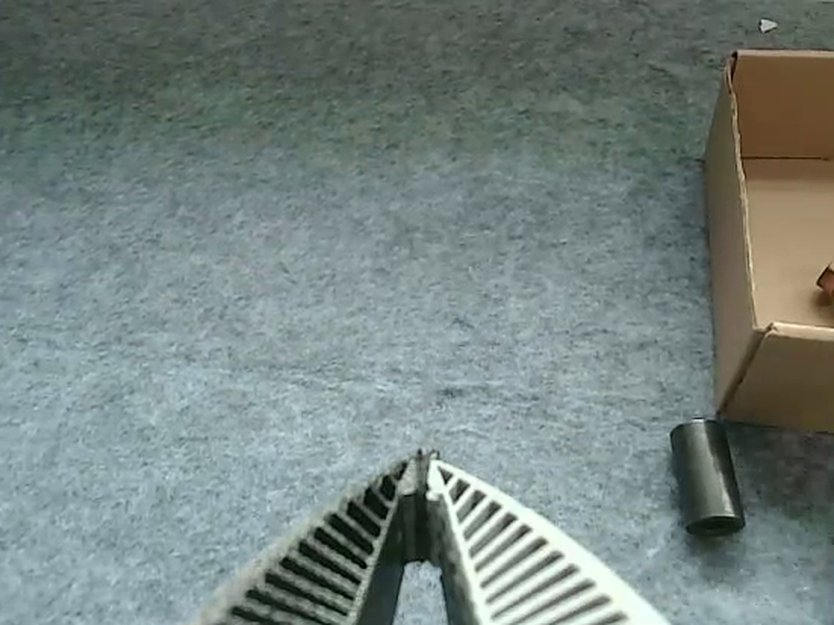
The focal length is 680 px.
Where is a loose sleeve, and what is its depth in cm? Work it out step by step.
Location: (706, 477)
Edges: (695, 419), (715, 535)
Span in pixels = sqrt((715 - 695)^2 + (535 - 419)^2) = 118 px
Actual span: about 3.7 cm
Distance = focal length * actual span / span in pixels = 680 * 3.7 / 118 = 21.3 cm
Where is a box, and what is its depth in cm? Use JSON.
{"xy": [737, 226], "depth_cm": 23.4}
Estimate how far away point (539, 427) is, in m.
0.245
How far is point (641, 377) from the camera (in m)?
0.254
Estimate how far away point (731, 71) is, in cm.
28.3
